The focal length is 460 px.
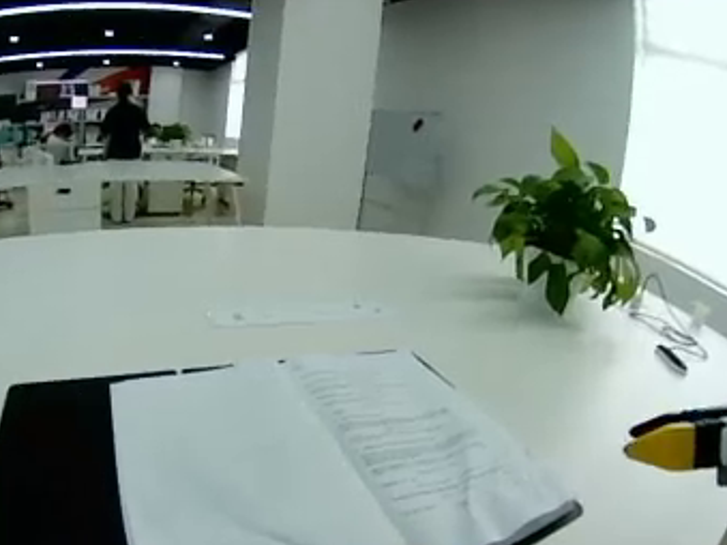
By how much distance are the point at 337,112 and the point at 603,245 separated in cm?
247.1

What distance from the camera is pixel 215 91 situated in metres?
6.443

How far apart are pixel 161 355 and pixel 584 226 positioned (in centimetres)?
81.7

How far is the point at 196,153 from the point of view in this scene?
4.850m

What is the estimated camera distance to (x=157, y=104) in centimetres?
603.2

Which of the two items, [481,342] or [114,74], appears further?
[114,74]

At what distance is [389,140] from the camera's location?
3.692 meters

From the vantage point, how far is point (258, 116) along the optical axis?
9.559 ft

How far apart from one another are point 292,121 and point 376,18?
1.033 metres

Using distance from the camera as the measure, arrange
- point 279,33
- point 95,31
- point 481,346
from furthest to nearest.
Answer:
point 95,31, point 279,33, point 481,346

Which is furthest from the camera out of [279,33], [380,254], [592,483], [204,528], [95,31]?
[95,31]

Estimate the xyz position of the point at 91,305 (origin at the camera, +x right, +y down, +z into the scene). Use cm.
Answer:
(-38.1, 3.6, 55.5)

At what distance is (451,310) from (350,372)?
36.9 cm

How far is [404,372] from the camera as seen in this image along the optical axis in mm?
522

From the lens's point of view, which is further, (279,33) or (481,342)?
(279,33)

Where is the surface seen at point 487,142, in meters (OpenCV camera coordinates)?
(0.910, -0.932, 3.052)

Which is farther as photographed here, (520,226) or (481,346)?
(520,226)

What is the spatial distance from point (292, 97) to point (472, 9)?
1.712 metres

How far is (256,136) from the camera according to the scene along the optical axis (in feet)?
9.647

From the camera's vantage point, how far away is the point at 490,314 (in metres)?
0.837

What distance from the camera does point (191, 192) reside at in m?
4.775

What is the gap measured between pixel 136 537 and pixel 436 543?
0.688 feet

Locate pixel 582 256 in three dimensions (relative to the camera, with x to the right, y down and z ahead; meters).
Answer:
(0.415, -0.048, 0.783)
